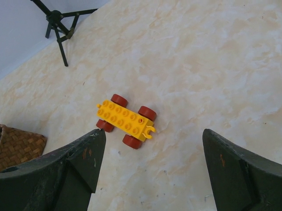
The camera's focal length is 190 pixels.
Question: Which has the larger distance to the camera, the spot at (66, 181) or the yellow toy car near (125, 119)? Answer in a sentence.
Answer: Of the spot at (66, 181) and the yellow toy car near (125, 119), the one sitting further away is the yellow toy car near (125, 119).

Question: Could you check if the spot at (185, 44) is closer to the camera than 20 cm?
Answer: no

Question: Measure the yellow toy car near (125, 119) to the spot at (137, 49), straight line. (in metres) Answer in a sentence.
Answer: distance from the yellow toy car near (125, 119) to the spot at (137, 49) is roughly 0.162 m

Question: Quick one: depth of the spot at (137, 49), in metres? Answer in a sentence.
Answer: Measured from the camera, the spot at (137, 49) is 0.382 m away.

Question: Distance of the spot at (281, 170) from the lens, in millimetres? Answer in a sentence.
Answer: The range from the camera to the spot at (281, 170) is 68 mm.

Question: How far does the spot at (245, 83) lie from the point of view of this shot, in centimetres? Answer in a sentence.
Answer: The spot at (245, 83) sits 25.1 cm from the camera.

